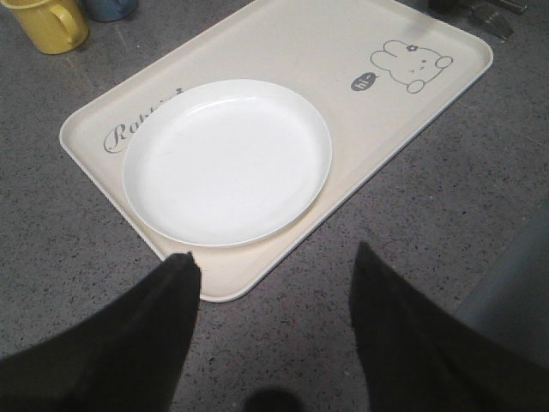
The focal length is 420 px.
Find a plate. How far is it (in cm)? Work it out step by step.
Pixel: (227, 163)
Opposite edges: (123, 162), (330, 162)
Apparent span = 330 - 123 = 207 px
True span ≈ 18.1 cm
Depth = focal length × true span / apparent span = 420 × 18.1 / 207 = 36.7 cm
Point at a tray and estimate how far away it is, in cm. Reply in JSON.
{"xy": [378, 66], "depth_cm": 44.0}
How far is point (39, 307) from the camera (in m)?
0.326
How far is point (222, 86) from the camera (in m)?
0.419
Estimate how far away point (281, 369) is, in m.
0.282
